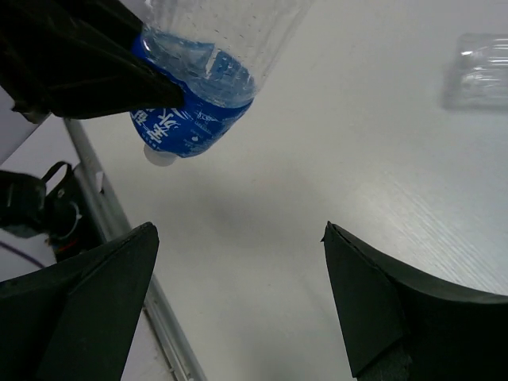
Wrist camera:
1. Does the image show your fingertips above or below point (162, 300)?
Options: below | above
above
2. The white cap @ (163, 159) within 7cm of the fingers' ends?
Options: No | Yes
No
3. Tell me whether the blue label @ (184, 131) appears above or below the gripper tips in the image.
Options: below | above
above
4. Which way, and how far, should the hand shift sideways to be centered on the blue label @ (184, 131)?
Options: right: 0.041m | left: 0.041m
left: 0.041m
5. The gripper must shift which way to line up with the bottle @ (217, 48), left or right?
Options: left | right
left
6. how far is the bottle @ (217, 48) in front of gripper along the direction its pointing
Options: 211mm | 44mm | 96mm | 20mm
96mm
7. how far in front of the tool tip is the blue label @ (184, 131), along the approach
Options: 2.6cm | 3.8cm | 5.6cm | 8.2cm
8.2cm
